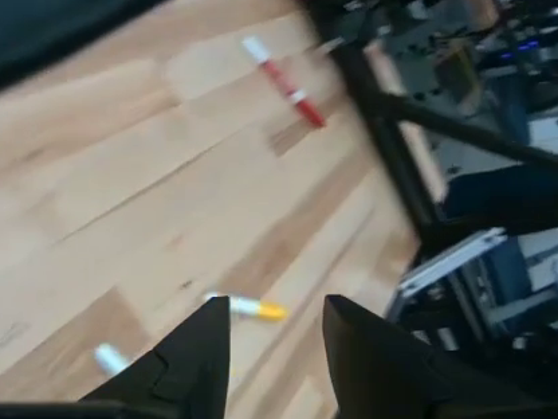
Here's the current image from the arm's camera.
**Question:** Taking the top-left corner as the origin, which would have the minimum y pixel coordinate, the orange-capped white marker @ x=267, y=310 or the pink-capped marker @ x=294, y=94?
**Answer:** the pink-capped marker

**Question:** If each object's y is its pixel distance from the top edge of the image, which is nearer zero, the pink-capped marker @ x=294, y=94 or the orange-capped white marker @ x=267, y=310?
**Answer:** the pink-capped marker

